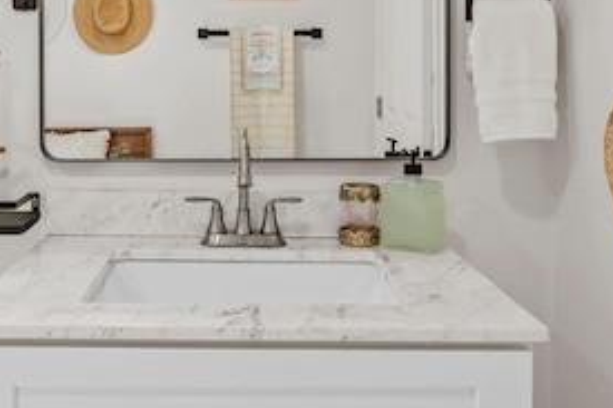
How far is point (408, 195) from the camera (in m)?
1.741
